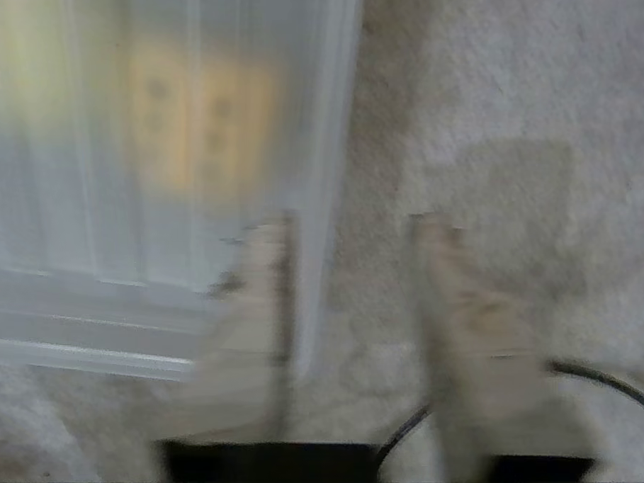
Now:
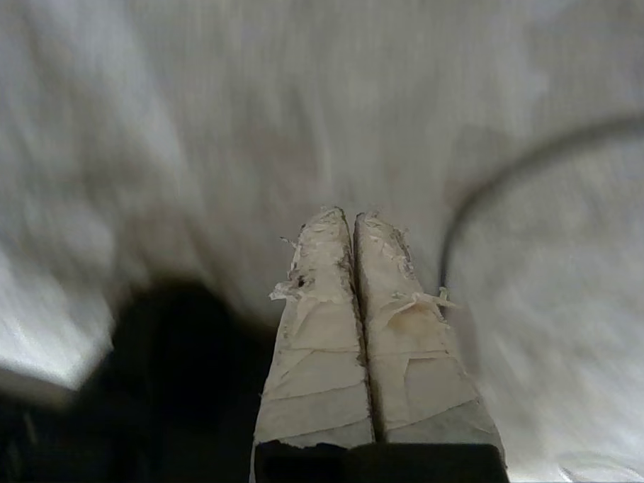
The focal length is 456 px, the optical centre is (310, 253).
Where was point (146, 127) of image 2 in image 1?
[31, 428]
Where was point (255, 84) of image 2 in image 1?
[141, 385]
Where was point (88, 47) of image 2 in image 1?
out of view
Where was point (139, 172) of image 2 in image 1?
[26, 469]
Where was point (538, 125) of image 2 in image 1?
[419, 396]
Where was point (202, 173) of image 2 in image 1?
[96, 464]
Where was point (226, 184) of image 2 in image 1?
[124, 472]
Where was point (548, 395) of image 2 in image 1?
out of view
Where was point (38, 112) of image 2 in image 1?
out of view
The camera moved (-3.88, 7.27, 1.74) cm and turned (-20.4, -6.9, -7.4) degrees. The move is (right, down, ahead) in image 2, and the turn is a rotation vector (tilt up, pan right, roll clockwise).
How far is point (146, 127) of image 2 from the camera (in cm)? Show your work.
Match in image 1: (31, 428)
Lens distortion: small
With the camera's turn undone = (31, 428) rotated by (20.4, 6.9, 7.4) degrees = (106, 224)
Shift in y = 224 - 127 = 97 px
Pixels from centre = 224 - 253 = -29 px
Depth = (focal length * move down - pixels from centre * move ahead) / shift = (456 * 7.27 - (-29) * 1.74) / 97 = (3315.12 - (-50.46)) / 97 = 3365.58 / 97 = 34.7 cm
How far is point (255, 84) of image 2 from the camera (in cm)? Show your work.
Match in image 1: (141, 385)
Lens distortion: small
With the camera's turn undone = (141, 385) rotated by (20.4, 6.9, 7.4) degrees = (201, 200)
Shift in y = 200 - 84 = 116 px
Pixels from centre = 200 - 253 = -53 px
Depth = (focal length * move down - pixels from centre * move ahead) / shift = (456 * 7.27 - (-53) * 1.74) / 116 = (3315.12 - (-92.22)) / 116 = 3407.34 / 116 = 29.4 cm
